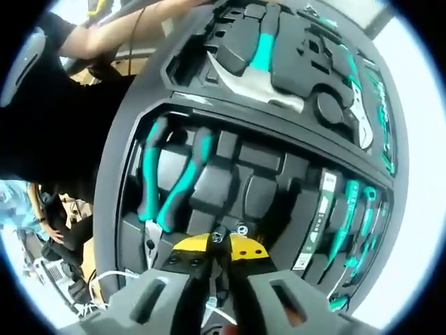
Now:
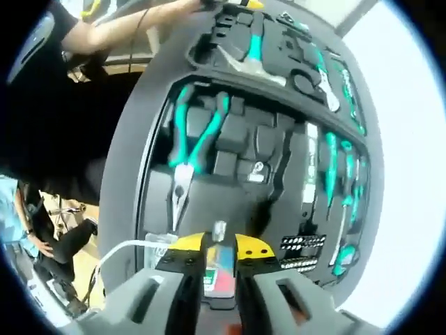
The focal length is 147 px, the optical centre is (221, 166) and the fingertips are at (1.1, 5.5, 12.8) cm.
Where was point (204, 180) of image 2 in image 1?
[175, 239]
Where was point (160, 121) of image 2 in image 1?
[128, 168]
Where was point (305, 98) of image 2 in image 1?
[326, 134]
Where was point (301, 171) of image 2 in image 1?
[300, 237]
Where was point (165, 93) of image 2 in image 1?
[132, 131]
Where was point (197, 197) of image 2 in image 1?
[166, 254]
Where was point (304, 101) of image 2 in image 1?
[323, 140]
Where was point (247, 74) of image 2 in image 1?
[243, 97]
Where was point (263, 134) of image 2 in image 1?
[256, 187]
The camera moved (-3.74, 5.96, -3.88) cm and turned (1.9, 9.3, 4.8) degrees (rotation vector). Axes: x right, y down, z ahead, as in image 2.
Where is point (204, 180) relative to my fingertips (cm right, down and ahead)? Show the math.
Match in image 1: (175, 239)
Lens distortion: too large to triangulate
Estimated depth ≈ 14.2 cm
Right of the camera = (x - centre x) * depth / focal length = (204 - 221) * 14.2 / 147 = -1.6 cm
Down from the camera = (y - centre y) * depth / focal length = (180 - 166) * 14.2 / 147 = 1.4 cm
From the fingertips = (right, down, depth) - fingertips = (-1.6, 1.4, 14.2) - (1.1, 5.5, 12.8) = (-2.7, -4.1, 1.4) cm
Between the fingers? no
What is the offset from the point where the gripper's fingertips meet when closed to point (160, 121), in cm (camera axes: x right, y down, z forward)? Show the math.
Match in image 1: (128, 168)
Lens distortion: too large to triangulate
Estimated depth ≈ 13.7 cm
Right of the camera ≈ -6.2 cm
Down from the camera ≈ -4.6 cm
From the fingertips = (right, down, depth) - fingertips = (-6.2, -4.6, 13.7) - (1.1, 5.5, 12.8) = (-7.3, -10.1, 0.9) cm
Between the fingers? no
